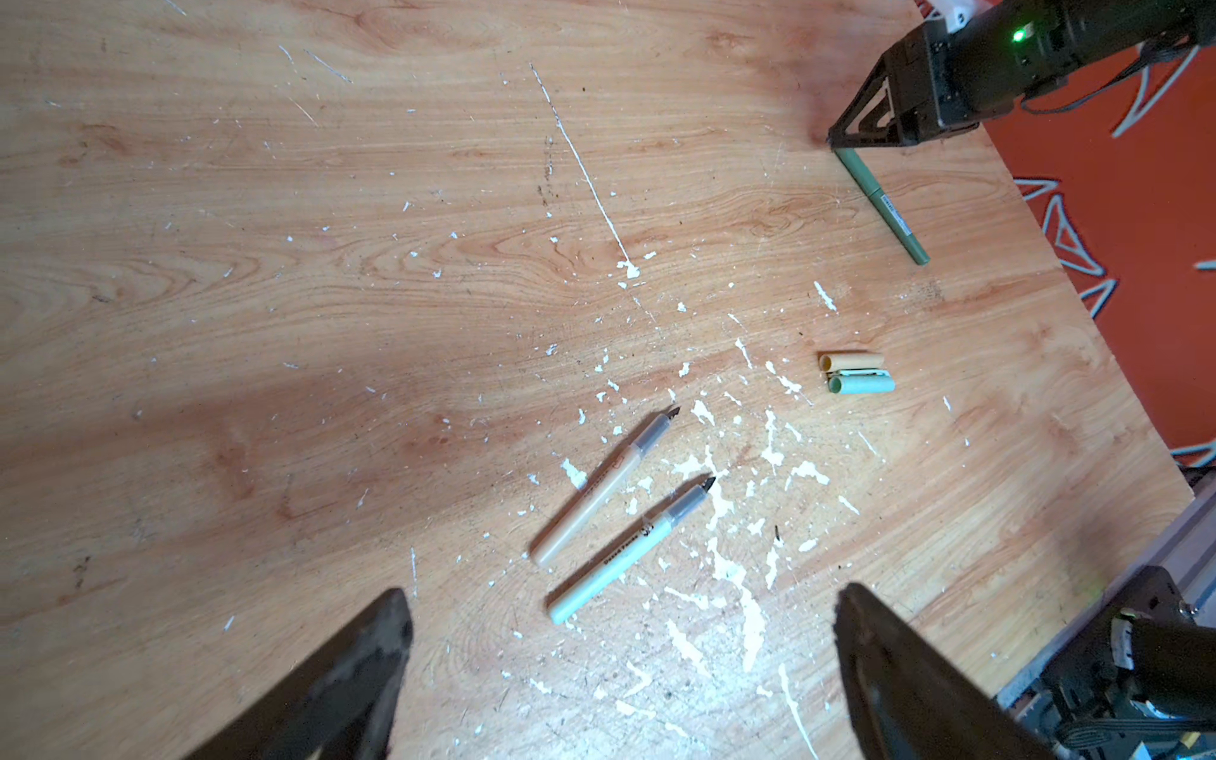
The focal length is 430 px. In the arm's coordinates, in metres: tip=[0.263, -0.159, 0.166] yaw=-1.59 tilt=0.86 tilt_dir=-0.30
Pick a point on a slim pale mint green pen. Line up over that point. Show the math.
Slim pale mint green pen: at (624, 551)
Spot straight below the gripper: (526, 566)
Error right in the picture ≈ 0.053 m
Error up in the picture ≈ 0.006 m
Picture right, in the arm's axes = (cos(yaw), sin(yaw)) = (cos(-1.59), sin(-1.59)) = (-0.019, -1.000)
Picture up, in the arm's axes = (-sin(yaw), cos(yaw)) = (1.000, -0.019)
Move = error right * picture right + error up * picture up = 0.053 * (-0.019, -1.000) + 0.006 * (1.000, -0.019) = (0.005, -0.053) m
New position = tip + move = (0.263, -0.159) + (0.005, -0.053) = (0.268, -0.212) m
Distance to move = sqrt(0.005^2 + (-0.053)^2) = 0.053 m
Already lined up (within 0.02 m)? 0.053 >= 0.02, so no
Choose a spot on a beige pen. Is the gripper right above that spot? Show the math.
Beige pen: at (602, 490)
Spot straight below the gripper: (526, 566)
Error right in the picture ≈ 0.040 m
Error up in the picture ≈ 0.038 m
Picture right, in the arm's axes = (cos(yaw), sin(yaw)) = (cos(-1.59), sin(-1.59)) = (-0.019, -1.000)
Picture up, in the arm's axes = (-sin(yaw), cos(yaw)) = (1.000, -0.019)
Move = error right * picture right + error up * picture up = 0.040 * (-0.019, -1.000) + 0.038 * (1.000, -0.019) = (0.037, -0.041) m
New position = tip + move = (0.263, -0.159) + (0.037, -0.041) = (0.300, -0.200) m
Distance to move = sqrt(0.037^2 + (-0.041)^2) = 0.055 m
Lined up (within 0.02 m)? 0.055 >= 0.02, so no
